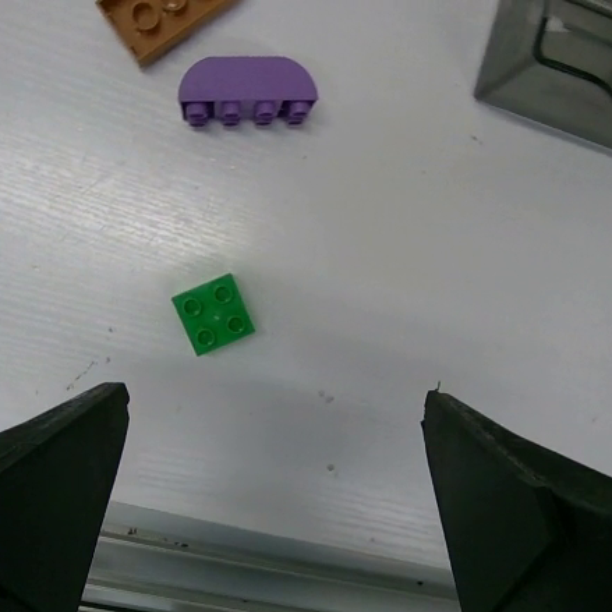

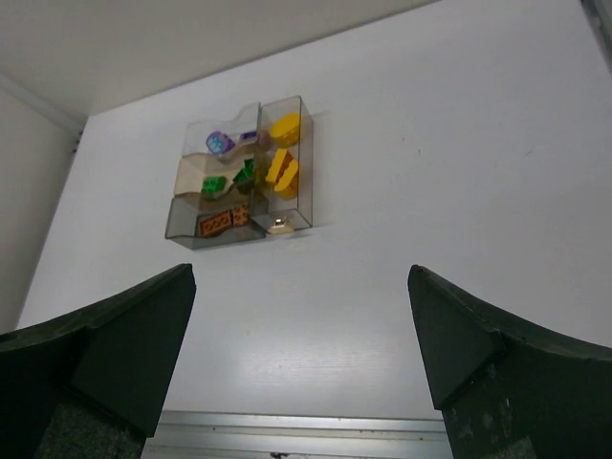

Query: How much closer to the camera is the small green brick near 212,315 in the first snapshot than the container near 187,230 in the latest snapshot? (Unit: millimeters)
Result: 397 mm
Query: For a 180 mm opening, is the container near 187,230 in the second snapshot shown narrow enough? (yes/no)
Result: No
